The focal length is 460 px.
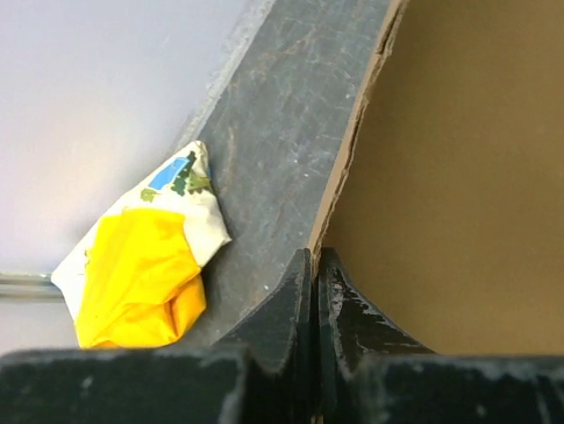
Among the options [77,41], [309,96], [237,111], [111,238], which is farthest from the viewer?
[111,238]

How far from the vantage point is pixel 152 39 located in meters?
0.53

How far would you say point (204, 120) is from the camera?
0.62 meters

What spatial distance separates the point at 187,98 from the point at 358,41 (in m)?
0.27

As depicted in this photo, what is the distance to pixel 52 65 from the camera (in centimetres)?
51.5

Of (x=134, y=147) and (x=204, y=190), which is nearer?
(x=204, y=190)

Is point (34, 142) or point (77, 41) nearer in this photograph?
point (77, 41)

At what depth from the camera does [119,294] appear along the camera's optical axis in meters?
0.53

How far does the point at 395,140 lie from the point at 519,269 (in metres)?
0.09

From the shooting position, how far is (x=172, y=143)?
2.121 feet

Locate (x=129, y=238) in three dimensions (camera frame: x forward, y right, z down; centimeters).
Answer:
(56.4, -18.3, 3.1)

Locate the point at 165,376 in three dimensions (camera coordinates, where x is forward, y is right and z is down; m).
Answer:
(0.034, -0.008, 0.012)

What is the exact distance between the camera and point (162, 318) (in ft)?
1.65

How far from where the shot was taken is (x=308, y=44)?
0.48 meters

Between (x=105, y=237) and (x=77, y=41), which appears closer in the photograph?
(x=77, y=41)

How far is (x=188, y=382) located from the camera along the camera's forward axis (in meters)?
0.03

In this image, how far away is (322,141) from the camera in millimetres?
440

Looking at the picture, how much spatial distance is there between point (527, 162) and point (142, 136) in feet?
1.74

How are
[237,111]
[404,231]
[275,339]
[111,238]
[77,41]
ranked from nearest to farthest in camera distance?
[275,339]
[404,231]
[77,41]
[237,111]
[111,238]

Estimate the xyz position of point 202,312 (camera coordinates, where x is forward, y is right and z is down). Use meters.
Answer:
(0.561, -0.094, 0.121)

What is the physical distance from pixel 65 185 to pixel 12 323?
8.89 inches

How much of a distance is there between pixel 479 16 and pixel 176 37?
44.9 cm

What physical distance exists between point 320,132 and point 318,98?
0.04 metres
